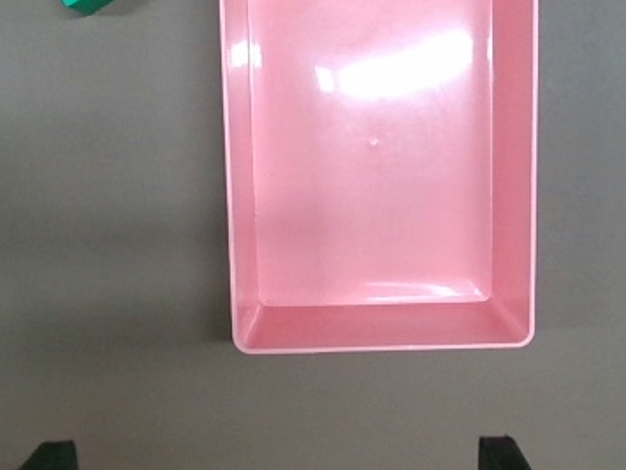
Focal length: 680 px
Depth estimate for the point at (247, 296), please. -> 59.4 cm
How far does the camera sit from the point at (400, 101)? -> 60.8 cm
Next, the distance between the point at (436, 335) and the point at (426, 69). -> 23.3 cm
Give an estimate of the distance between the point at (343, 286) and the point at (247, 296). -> 9.8 cm
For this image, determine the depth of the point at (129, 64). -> 60.9 cm
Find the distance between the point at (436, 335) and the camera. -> 56.8 cm
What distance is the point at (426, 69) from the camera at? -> 60.2 cm
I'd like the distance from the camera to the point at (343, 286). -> 64.1 cm
